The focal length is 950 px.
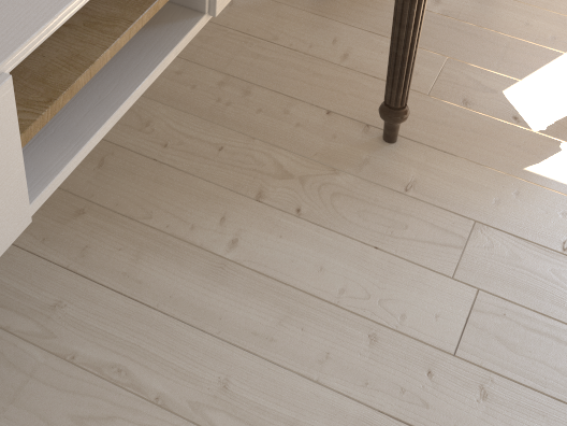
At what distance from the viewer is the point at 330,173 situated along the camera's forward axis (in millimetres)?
1377

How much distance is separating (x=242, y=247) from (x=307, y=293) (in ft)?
0.36

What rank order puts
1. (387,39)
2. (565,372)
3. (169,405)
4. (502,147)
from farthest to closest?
(387,39)
(502,147)
(565,372)
(169,405)

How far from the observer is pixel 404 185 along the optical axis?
54.1 inches

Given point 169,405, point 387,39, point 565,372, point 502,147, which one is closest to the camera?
point 169,405

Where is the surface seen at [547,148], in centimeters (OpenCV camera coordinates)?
(40, -10, 145)

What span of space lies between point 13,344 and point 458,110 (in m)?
0.76

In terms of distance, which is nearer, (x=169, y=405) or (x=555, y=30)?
(x=169, y=405)

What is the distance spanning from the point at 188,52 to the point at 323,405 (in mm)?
662

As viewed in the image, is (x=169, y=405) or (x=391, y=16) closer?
(x=169, y=405)

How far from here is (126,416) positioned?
1.10 meters

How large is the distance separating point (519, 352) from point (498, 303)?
0.07 meters

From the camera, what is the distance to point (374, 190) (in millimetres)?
1362

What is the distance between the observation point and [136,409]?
1.10 m

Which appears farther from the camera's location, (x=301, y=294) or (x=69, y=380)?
(x=301, y=294)

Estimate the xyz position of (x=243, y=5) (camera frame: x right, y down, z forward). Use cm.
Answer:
(-7, -36, 164)

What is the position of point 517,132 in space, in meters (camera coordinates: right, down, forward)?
(0.36, -0.12, 1.47)

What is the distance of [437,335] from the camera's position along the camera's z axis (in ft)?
3.96

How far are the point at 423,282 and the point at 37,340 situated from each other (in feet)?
1.61

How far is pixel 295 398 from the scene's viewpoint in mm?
1131

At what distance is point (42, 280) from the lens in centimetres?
121

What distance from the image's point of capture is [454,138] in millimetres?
1450

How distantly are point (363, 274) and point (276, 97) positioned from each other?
14.1 inches
